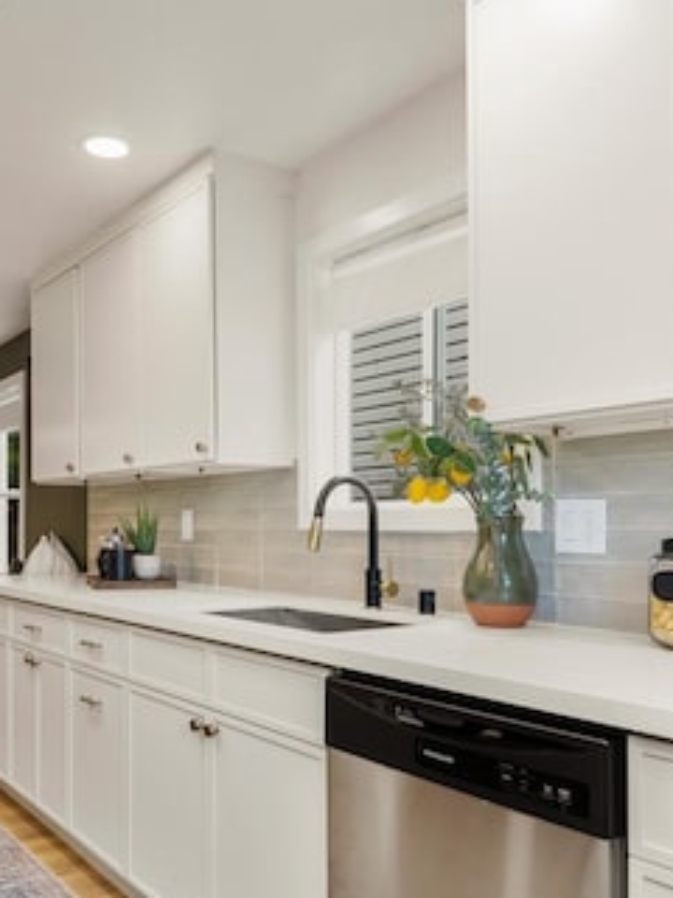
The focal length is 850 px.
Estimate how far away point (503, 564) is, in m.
1.909
